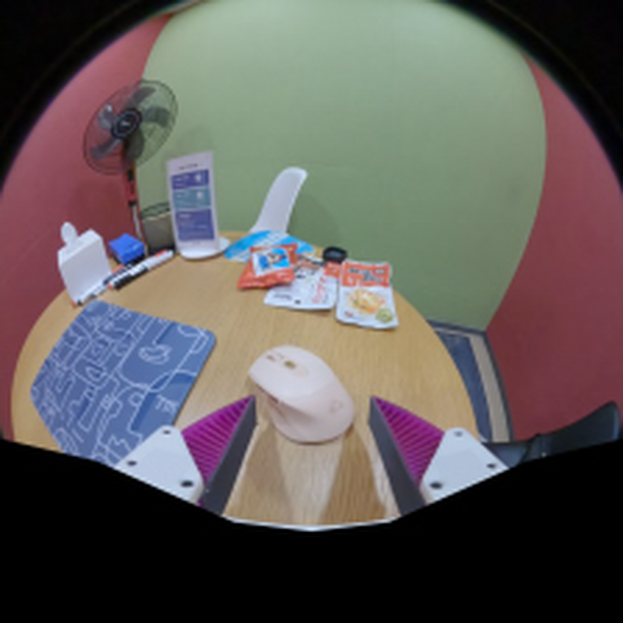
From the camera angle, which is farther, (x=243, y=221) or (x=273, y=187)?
(x=243, y=221)

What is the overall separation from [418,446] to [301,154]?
1.155m

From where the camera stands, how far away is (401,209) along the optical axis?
3.362ft

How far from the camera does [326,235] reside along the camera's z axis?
1.181m

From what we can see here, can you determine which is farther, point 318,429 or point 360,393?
point 360,393

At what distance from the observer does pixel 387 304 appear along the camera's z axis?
34.7 centimetres

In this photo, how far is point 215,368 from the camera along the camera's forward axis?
24.5 centimetres

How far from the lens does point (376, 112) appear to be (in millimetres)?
753

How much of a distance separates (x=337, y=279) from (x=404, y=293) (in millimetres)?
1037

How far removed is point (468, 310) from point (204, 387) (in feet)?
4.956

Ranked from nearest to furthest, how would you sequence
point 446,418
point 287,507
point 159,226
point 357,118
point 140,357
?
point 287,507
point 446,418
point 140,357
point 159,226
point 357,118

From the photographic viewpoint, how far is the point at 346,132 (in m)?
0.843

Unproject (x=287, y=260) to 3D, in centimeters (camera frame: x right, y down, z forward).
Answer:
(-3.7, -7.8, 36.8)

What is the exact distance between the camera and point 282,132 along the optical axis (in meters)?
0.882

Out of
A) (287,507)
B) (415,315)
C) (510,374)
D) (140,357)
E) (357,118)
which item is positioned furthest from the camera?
(510,374)

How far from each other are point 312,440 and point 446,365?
7.58 inches

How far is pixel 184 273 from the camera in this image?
0.385 metres

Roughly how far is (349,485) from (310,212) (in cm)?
114.7

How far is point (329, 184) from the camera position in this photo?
1020 millimetres

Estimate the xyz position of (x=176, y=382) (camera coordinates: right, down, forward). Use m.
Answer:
(-0.143, 0.076, 0.220)

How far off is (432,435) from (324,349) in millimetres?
189

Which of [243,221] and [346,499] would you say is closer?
[346,499]

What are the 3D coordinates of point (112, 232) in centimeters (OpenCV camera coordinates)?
(-122.8, -48.4, 104.5)
